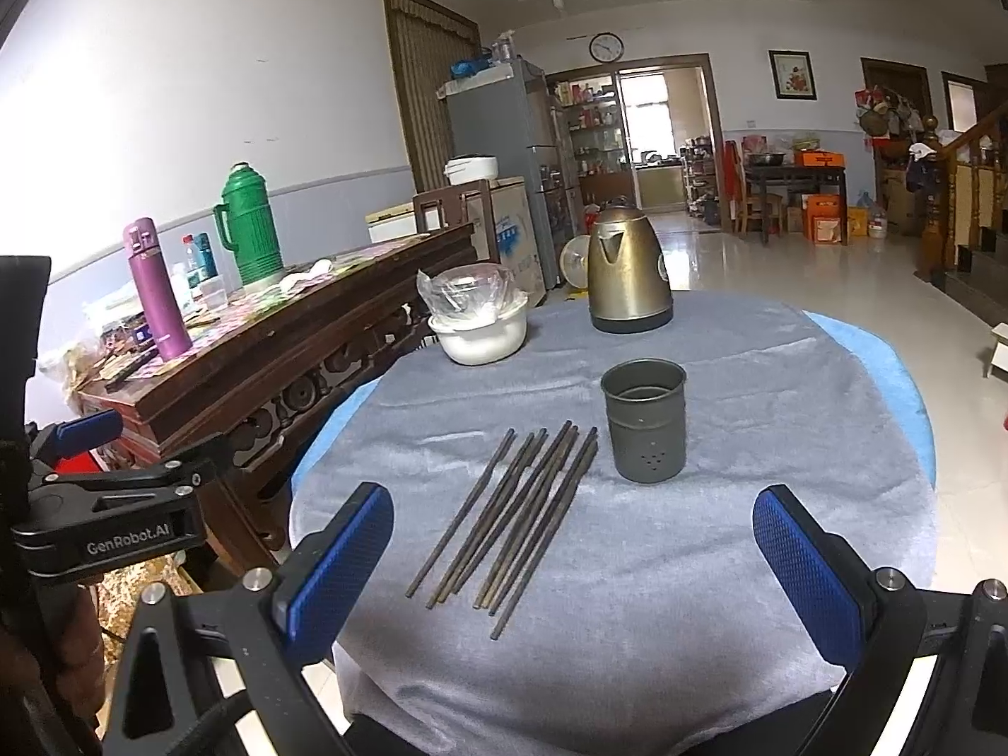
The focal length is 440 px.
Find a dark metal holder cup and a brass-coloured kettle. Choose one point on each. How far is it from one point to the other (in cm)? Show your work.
Dark metal holder cup: at (644, 421), depth ≈ 38.5 cm
Brass-coloured kettle: at (629, 276), depth ≈ 73.5 cm
Gap across the image ≈ 20.0 cm
Depth gap = 73.5 − 38.5 = 35.0 cm
Total distance = √(gap across the image² + depth gap²) = √(20.0² + 35.0²) = 40.3 cm
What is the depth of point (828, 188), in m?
3.62
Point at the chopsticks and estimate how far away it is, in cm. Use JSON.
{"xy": [517, 513], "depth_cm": 40.7}
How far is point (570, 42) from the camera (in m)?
3.90
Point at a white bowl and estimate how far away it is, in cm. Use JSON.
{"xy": [481, 334], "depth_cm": 71.3}
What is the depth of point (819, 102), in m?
3.56
